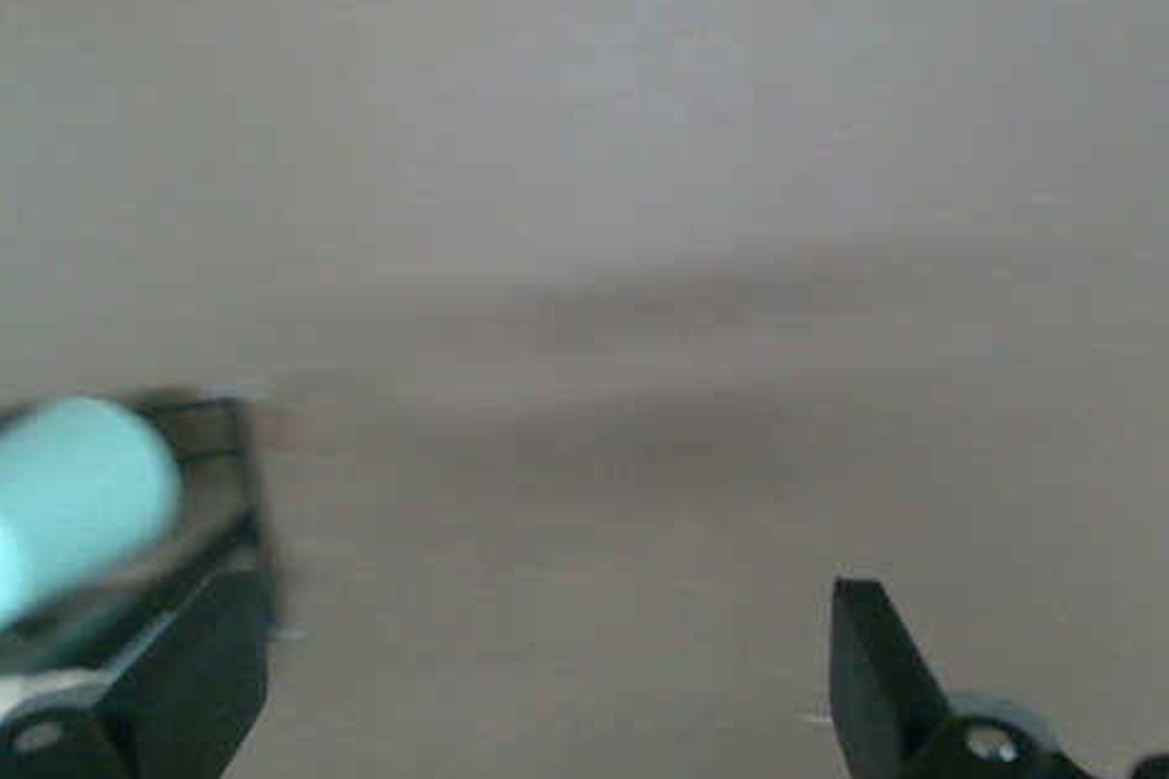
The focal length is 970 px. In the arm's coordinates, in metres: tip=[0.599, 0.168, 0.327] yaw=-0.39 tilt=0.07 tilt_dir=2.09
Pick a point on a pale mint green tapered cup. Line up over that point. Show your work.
Pale mint green tapered cup: at (70, 491)
Where the gripper would land: (631, 318)
Error right in the picture ≈ -0.217 m
Error up in the picture ≈ -0.049 m
Picture right, in the arm's axes = (cos(yaw), sin(yaw)) = (cos(-0.39), sin(-0.39)) = (0.925, -0.380)
Picture up, in the arm's axes = (-sin(yaw), cos(yaw)) = (0.380, 0.925)
Move = error right · picture right + error up · picture up = -0.217 · (0.925, -0.380) + (-0.049) · (0.380, 0.925) = (-0.219, 0.037) m
Target = tip + move = (0.599, 0.168) + (-0.219, 0.037) = (0.380, 0.205) m
Distance to move = √((-0.219)² + 0.037²) = 0.222 m
Lined up to begin with (within 0.02 m)? 0.222 ≥ 0.02, so no
